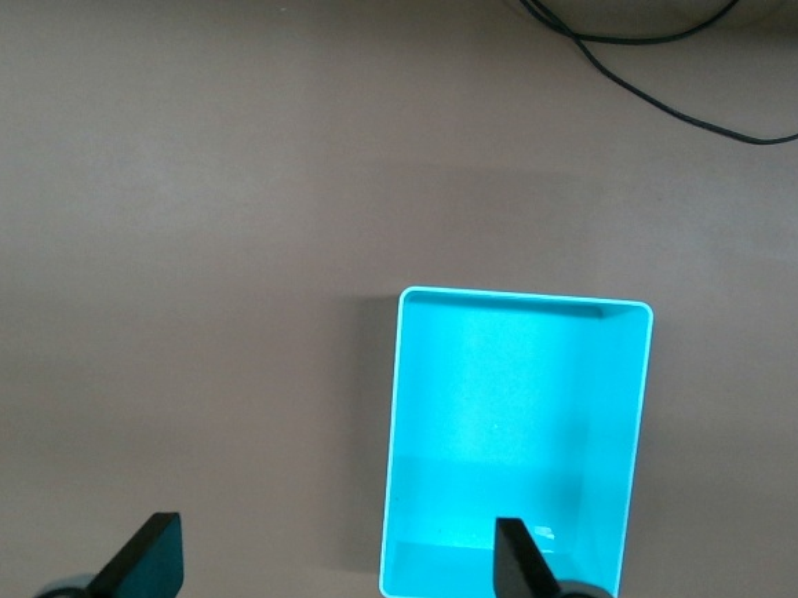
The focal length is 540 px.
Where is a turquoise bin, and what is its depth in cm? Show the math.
Position in the image: (520, 386)
Edges: (390, 441), (634, 459)
Apparent span = √((634 - 390)² + (459 - 441)²) = 245 px
True span ≈ 25.9 cm
Distance from the camera = focal length · true span / apparent span = 540 · 25.9 / 245 = 57.1 cm
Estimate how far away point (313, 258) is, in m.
0.603
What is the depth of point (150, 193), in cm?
60.1
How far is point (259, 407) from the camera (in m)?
0.625
